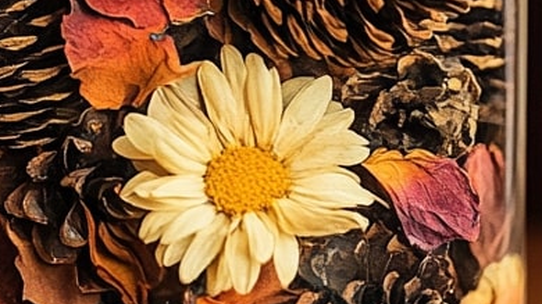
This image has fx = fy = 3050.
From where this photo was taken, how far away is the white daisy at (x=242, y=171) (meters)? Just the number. 0.470
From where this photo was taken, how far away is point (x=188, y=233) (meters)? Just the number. 0.467
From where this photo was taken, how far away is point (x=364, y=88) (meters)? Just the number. 0.479
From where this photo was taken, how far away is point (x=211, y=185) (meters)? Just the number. 0.469
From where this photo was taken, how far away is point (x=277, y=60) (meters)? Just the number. 0.471
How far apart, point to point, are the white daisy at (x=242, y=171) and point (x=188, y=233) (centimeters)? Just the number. 1.3
